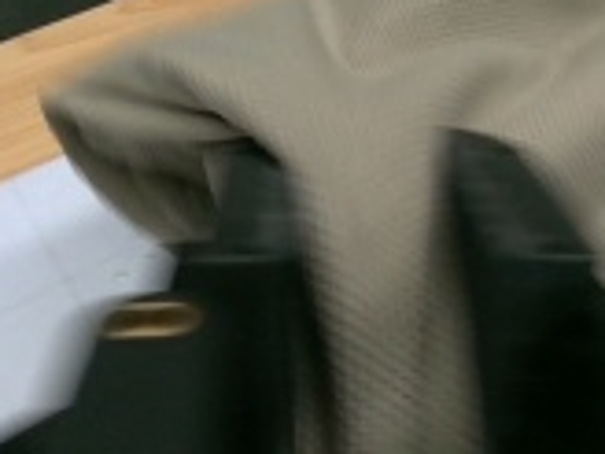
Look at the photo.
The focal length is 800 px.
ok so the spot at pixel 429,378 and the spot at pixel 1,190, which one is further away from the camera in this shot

spot at pixel 1,190

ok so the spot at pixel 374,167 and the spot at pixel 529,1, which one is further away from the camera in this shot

spot at pixel 529,1

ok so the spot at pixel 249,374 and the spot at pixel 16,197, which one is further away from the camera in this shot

spot at pixel 16,197

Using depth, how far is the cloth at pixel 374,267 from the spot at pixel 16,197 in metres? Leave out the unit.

0.202

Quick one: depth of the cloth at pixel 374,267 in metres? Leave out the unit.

0.099

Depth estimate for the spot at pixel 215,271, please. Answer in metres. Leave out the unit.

0.081

